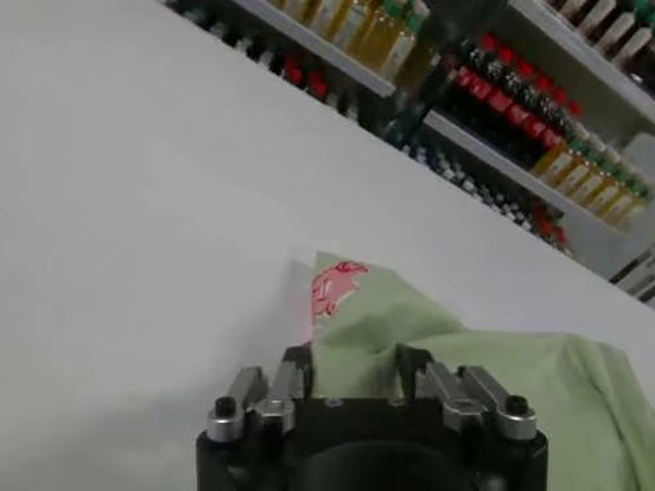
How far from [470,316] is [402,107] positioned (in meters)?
0.90

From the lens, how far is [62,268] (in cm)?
19.7

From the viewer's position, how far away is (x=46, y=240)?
0.663 feet

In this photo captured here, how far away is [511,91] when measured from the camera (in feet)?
4.10

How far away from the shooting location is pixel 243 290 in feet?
0.82

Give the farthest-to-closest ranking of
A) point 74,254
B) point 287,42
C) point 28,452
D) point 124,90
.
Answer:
1. point 287,42
2. point 124,90
3. point 74,254
4. point 28,452

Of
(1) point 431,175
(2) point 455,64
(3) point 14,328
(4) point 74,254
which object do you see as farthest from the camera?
(2) point 455,64

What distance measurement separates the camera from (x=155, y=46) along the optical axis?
15.55 inches

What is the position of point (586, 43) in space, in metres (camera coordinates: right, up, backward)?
(0.694, 0.541, -1.175)

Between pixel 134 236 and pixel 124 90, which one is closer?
pixel 134 236

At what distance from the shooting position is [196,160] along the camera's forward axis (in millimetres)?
310

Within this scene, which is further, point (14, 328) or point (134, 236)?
point (134, 236)

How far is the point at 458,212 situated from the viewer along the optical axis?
0.52 metres

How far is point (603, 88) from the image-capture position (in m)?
1.53

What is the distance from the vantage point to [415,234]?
0.42m

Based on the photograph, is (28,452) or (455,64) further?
(455,64)

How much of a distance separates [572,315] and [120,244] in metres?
0.48

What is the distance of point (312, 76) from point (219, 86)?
926 mm

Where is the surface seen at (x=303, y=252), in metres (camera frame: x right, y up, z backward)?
(-0.016, -0.005, -0.303)

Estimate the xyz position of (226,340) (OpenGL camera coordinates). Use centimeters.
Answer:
(-5.1, -4.8, -21.9)

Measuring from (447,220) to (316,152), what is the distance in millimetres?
169

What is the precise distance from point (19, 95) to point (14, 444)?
206mm

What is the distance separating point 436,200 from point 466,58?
0.76 metres
